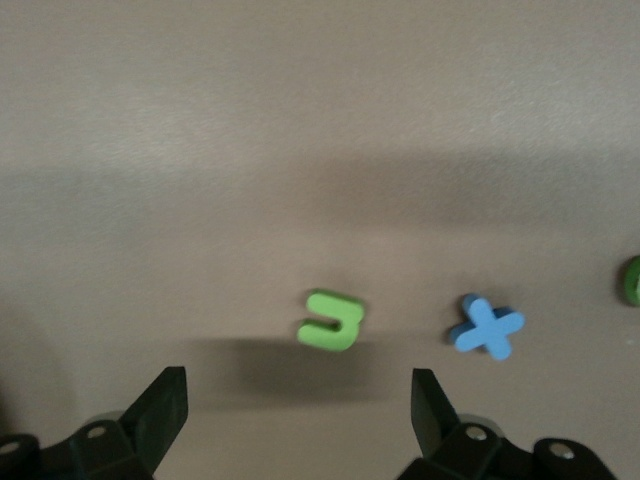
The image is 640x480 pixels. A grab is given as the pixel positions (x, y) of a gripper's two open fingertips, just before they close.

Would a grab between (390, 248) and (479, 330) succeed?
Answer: No

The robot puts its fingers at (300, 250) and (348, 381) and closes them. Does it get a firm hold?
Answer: Yes

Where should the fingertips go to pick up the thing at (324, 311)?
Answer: [[278, 304], [381, 332]]

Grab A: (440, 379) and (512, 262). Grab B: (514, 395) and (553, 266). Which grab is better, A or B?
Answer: A

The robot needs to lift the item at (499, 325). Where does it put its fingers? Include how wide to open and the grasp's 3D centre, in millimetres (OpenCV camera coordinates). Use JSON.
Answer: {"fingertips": [[434, 307], [533, 342]], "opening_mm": 47, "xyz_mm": [70, 35, 167]}

